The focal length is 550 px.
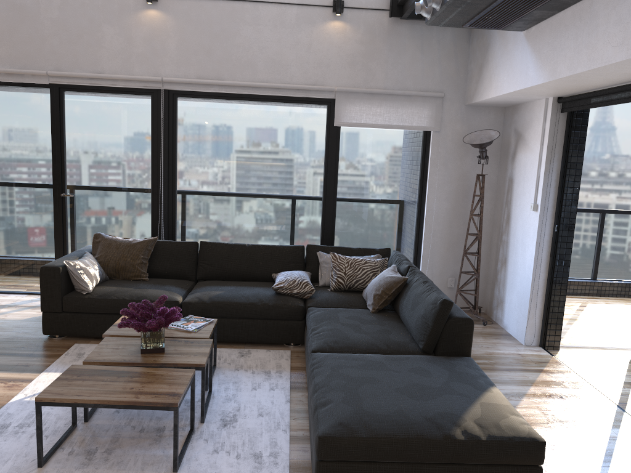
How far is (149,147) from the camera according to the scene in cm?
529

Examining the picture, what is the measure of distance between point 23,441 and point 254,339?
183 cm

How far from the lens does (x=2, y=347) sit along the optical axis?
13.2ft

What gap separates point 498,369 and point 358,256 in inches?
59.1

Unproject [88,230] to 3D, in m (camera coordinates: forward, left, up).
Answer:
(5.39, 2.24, 0.14)

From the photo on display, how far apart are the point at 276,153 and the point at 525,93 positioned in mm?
2321

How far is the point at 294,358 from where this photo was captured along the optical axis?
4.08 metres

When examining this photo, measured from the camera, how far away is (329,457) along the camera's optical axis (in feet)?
7.59

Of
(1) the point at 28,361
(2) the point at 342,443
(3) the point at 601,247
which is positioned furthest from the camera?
(3) the point at 601,247

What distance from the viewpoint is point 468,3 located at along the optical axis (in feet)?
10.9

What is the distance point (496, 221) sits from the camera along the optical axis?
5.38 m

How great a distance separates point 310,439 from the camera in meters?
2.77

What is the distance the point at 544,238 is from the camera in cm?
449

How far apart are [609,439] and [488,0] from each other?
2642 millimetres

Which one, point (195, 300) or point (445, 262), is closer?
point (195, 300)

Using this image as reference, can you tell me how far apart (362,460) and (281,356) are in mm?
1817

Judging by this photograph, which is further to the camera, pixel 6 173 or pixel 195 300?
pixel 6 173

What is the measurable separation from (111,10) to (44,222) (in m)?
2.11

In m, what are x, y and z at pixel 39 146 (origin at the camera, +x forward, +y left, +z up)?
(5.23, 2.64, 0.94)

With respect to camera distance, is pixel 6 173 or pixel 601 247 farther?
pixel 601 247

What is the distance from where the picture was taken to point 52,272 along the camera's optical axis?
414cm

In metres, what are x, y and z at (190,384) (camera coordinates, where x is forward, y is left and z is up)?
(2.78, 0.64, -0.71)

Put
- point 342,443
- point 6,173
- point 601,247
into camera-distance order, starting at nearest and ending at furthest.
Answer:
1. point 342,443
2. point 6,173
3. point 601,247
